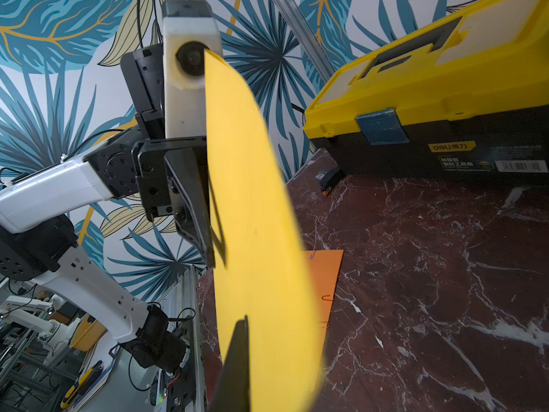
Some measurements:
> How far forward, along the gripper's axis, is the white barcode sticker @ (506, 165) from the tips of the jaws, in cm? Digits only.
22.2
> What forward distance along the gripper's pointing direction separates the fingertips from the yellow toolbox @ (470, 100), in cm? Digits only.
21.5
> The gripper tips — how far from the yellow tag @ (458, 146), in cm? Digits only.
37.6
> How far do the fingertips need to slide left or right to match up with the white barcode sticker @ (506, 165), in cm? Digits only. Positive means right.
+32.0
> Across and up/down, how far is the yellow toolbox @ (470, 100) from where the TCP is pointing, in cm? Digits only. Use signs: + is right and down.
(+24.0, -5.7)
